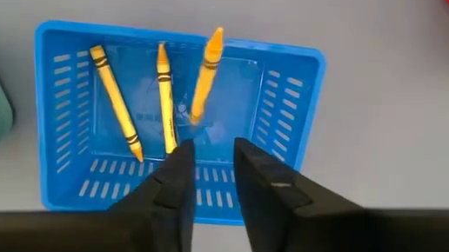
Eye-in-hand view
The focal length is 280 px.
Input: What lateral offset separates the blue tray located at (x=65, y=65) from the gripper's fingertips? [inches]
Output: 3.3in to the left.
